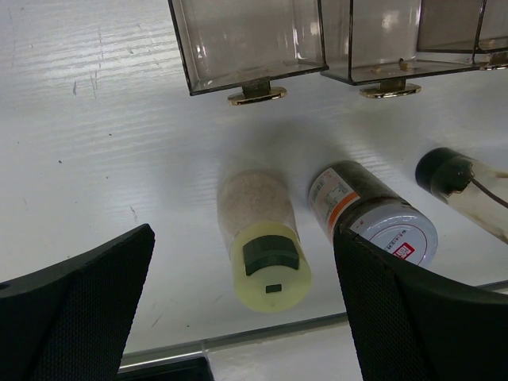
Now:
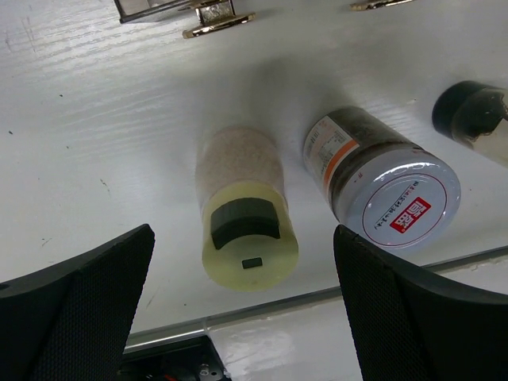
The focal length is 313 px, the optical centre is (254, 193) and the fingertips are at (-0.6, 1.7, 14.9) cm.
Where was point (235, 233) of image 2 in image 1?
[263, 263]
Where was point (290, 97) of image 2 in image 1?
[302, 150]
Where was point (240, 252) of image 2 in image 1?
[265, 279]
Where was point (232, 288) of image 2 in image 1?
[256, 309]
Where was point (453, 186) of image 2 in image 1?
[432, 236]
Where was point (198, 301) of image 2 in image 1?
[200, 323]
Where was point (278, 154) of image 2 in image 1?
[289, 196]
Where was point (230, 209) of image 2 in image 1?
[260, 244]
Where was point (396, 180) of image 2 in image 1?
[389, 228]
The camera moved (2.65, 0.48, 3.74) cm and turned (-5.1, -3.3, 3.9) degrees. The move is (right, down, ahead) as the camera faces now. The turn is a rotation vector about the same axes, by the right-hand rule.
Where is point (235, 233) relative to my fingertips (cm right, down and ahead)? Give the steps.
In image 1: (263, 263)
Lens distortion: small
With the camera's turn undone = (263, 263) rotated by (5.1, 3.3, -3.9) degrees = (285, 233)
Disparity in x = 285 − 235 = 50 px
Pixels from centre = 285 − 254 = 31 px
Depth = (focal length × move right − pixels from centre × move ahead) ÷ disparity = (313 × 2.65 − 31 × 3.74) ÷ 50 = (829.45 − 115.94) ÷ 50 = 713.51 ÷ 50 = 14.3 cm
Right of the camera = (x − centre x) × depth ÷ focal length = (235 − 254) × 14.3 ÷ 313 = -0.9 cm
Down from the camera = (y − centre y) × depth ÷ focal length = (233 − 193) × 14.3 ÷ 313 = 1.8 cm
From the fingertips = (right, down, depth) − fingertips = (-0.9, 1.8, 14.3) − (-0.6, 1.7, 14.9) = (-0.3, 0.1, -0.6) cm
Between the fingers? yes
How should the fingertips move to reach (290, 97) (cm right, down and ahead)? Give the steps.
In image 1: (302, 150)
Lens distortion: small
With the camera's turn undone = (302, 150) rotated by (5.1, 3.3, -3.9) degrees = (318, 117)
Disparity in x = 318 − 290 = 28 px
Pixels from centre = 318 − 254 = 64 px
Depth = (focal length × move right − pixels from centre × move ahead) ÷ disparity = (313 × 2.65 − 64 × 3.74) ÷ 28 = (829.45 − 239.36) ÷ 28 = 590.09 ÷ 28 = 21.1 cm
Right of the camera = (x − centre x) × depth ÷ focal length = (290 − 254) × 21.1 ÷ 313 = 2.4 cm
Down from the camera = (y − centre y) × depth ÷ focal length = (97 − 193) × 21.1 ÷ 313 = -6.5 cm
From the fingertips = (right, down, depth) − fingertips = (2.4, -6.5, 21.1) − (-0.6, 1.7, 14.9) = (3.0, -8.2, 6.2) cm
Between the fingers? no
